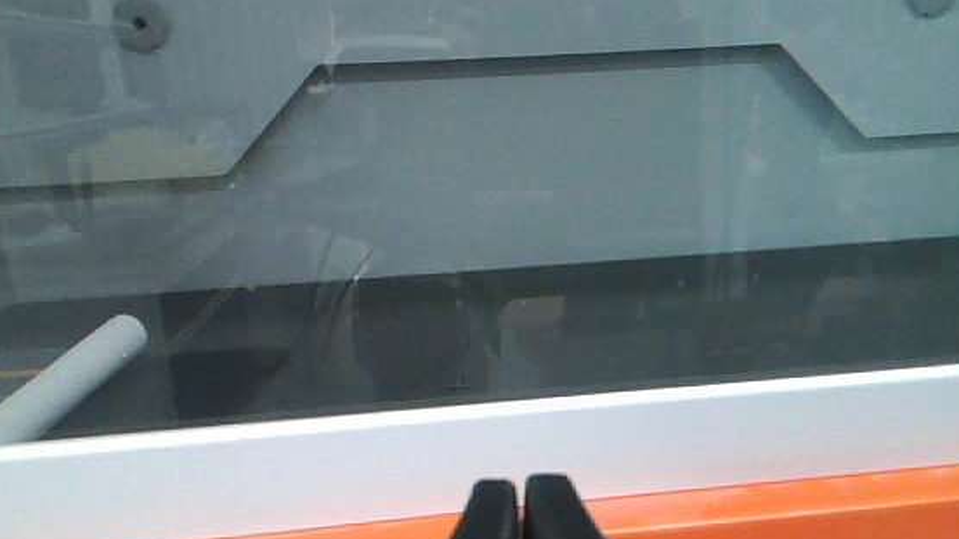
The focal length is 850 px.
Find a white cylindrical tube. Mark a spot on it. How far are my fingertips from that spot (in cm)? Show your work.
Where the fingertips would meet: at (522, 530), depth ≈ 12.0 cm
White cylindrical tube: at (25, 416), depth ≈ 54.8 cm
Forward = object depth − fingertip depth = 54.8 − 12.0 = 42.8 cm
Right of the fingertips ≈ -31.9 cm
Down from the fingertips ≈ 3.3 cm
Distance = √(forward² + right² + down²) = √(42.8² + (-31.9)² + 3.3²) = 53.5 cm
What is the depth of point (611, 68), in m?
0.95
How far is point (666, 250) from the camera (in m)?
1.03
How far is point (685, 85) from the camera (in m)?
0.96
